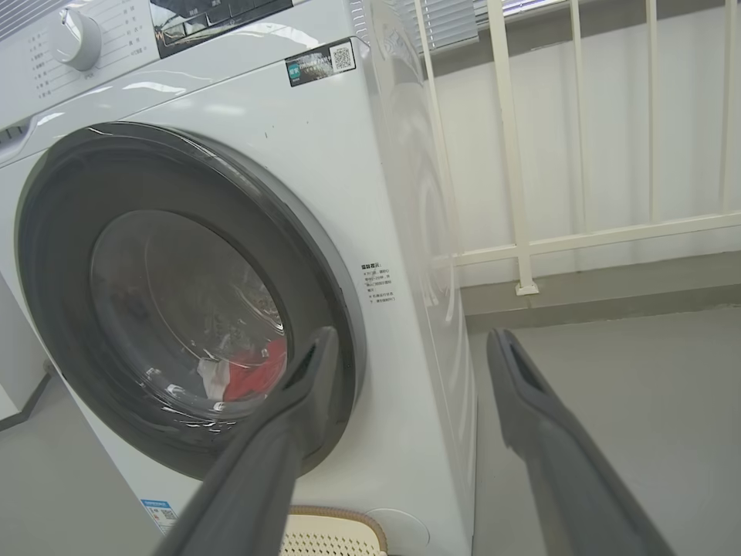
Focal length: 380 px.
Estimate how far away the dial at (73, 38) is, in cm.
38.7
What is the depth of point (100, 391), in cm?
54.6
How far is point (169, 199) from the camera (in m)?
0.404
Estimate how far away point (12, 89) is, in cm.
42.7
